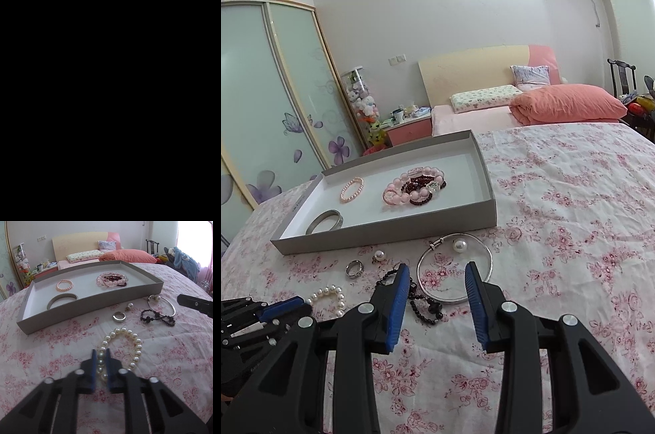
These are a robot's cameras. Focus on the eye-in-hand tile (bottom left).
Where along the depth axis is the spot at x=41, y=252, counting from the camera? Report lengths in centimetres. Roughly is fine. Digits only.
122

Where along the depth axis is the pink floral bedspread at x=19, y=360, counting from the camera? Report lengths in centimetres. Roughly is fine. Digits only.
11

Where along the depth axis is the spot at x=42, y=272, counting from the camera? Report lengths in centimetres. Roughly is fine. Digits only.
131

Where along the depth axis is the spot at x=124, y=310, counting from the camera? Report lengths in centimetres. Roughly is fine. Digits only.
18

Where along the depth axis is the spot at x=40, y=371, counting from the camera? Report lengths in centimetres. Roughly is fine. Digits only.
11

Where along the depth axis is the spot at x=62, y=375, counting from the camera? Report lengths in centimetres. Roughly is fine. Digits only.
11

